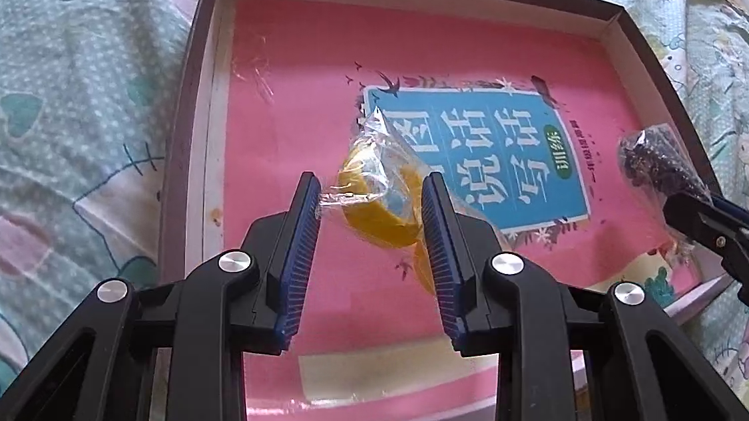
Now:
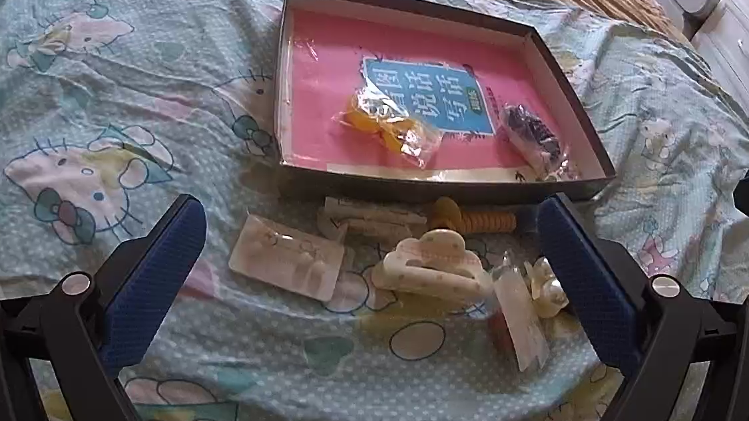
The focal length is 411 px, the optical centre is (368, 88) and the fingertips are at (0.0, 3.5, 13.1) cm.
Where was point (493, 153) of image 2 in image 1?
[591, 256]
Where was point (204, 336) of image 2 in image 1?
out of view
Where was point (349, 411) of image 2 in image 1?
out of view
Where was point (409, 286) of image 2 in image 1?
out of view
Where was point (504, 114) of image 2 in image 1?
[605, 167]
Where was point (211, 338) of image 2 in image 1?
out of view
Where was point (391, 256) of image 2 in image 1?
out of view
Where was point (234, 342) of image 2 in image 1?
out of view
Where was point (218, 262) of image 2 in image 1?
out of view
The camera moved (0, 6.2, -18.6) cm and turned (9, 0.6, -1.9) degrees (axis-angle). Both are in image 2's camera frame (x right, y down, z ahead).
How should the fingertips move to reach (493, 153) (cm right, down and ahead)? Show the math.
Same point in image 1: (591, 256)
Lens distortion: too large to triangulate
Estimated depth ~ 35.4 cm
Right of the camera ~ 11.2 cm
Down from the camera ~ 5.8 cm
From the fingertips = (right, down, depth) - fingertips = (11.2, 5.8, 35.4) - (0.0, 3.5, 13.1) = (11.2, 2.3, 22.3) cm
Between the fingers? no
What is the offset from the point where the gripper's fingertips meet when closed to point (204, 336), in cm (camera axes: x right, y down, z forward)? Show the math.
Same point in image 1: out of view, so can't triangulate
Estimated depth ~ 18.2 cm
Right of the camera ~ -9.0 cm
Down from the camera ~ 13.6 cm
From the fingertips = (right, down, depth) - fingertips = (-9.0, 13.6, 18.2) - (0.0, 3.5, 13.1) = (-9.0, 10.1, 5.1) cm
Between the fingers? no
